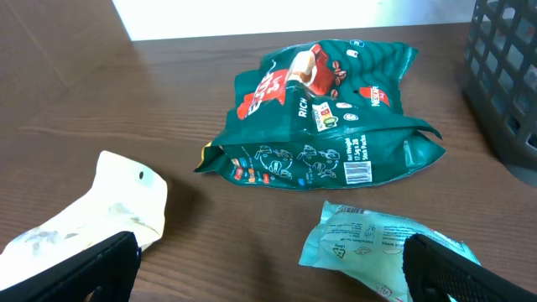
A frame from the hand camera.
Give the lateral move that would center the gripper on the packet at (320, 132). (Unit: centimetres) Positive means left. -4
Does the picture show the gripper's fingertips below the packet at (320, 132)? yes
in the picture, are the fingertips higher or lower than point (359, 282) higher
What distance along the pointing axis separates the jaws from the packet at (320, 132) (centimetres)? 14
